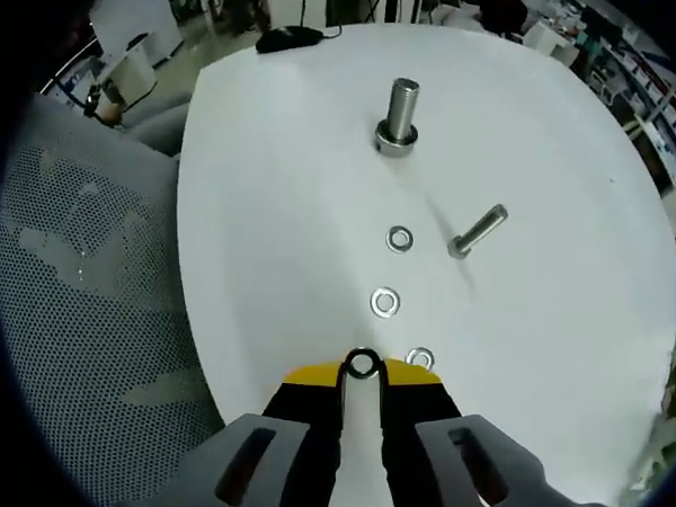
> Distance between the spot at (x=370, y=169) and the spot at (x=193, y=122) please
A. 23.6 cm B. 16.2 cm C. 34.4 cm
A.
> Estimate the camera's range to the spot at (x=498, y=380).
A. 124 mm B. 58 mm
A.
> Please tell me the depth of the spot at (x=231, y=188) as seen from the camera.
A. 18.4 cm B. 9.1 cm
A.
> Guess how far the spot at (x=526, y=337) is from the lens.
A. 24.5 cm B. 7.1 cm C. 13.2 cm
C.
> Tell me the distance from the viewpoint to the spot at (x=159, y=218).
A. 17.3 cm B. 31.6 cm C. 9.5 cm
A.
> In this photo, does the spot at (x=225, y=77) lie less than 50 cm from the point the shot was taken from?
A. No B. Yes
B.
